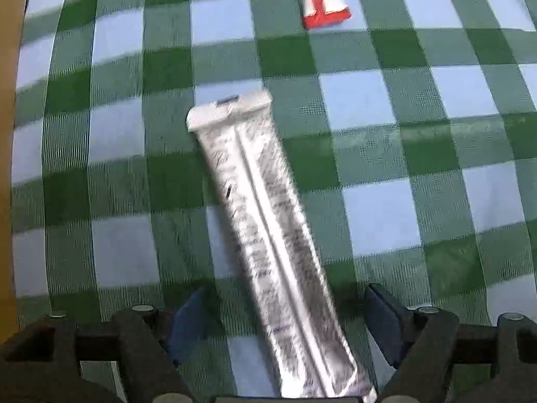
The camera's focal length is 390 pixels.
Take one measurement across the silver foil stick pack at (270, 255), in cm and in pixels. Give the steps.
Actual span ≈ 3.0 cm
Endpoints: (243, 265), (313, 241)
Span in pixels = √((313 - 243)² + (265 - 241)²) = 74 px
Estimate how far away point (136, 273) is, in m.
0.154
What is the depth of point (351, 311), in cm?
15.3
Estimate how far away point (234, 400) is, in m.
0.060
